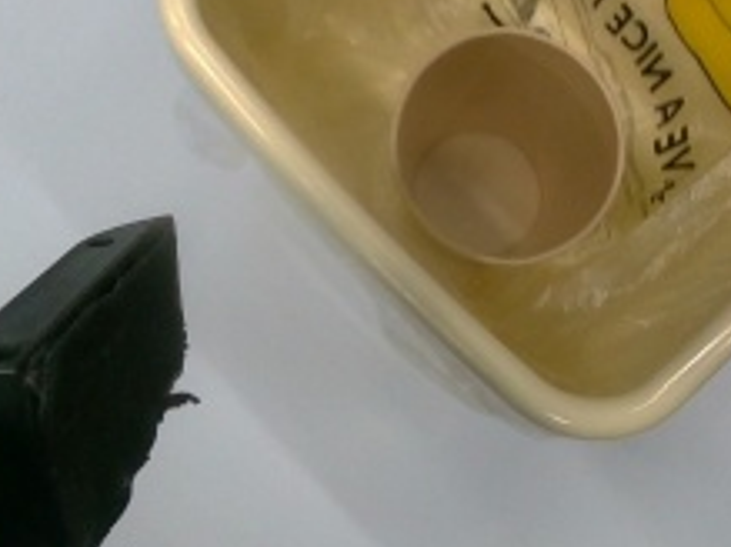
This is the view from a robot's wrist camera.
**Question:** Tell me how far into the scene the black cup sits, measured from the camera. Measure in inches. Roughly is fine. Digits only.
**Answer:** can't see any black cup

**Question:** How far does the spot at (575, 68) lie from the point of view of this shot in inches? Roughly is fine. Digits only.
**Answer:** 9

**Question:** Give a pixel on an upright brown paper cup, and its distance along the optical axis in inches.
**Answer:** (505, 145), 12 inches

